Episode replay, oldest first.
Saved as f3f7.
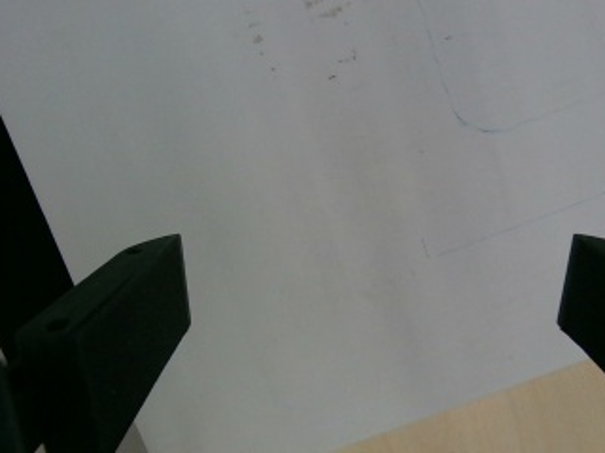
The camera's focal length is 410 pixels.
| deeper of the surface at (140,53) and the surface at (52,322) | surface at (140,53) |
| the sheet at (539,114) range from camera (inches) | 13 |
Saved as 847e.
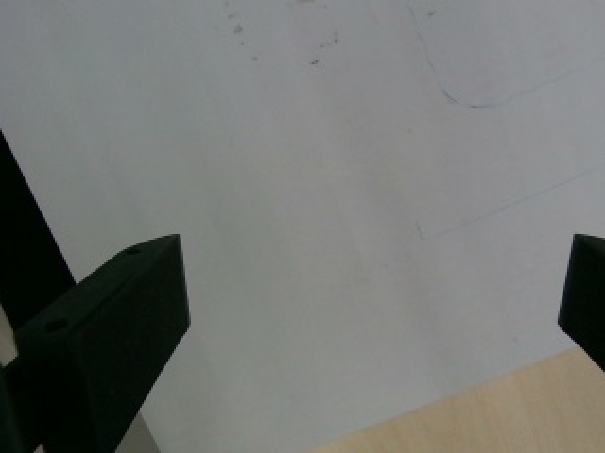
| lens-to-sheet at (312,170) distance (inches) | 14 |
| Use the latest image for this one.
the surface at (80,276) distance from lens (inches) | 14 |
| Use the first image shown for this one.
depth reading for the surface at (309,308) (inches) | 14 |
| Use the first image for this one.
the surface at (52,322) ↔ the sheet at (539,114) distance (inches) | 15 |
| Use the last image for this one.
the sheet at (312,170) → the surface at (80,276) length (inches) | 9 |
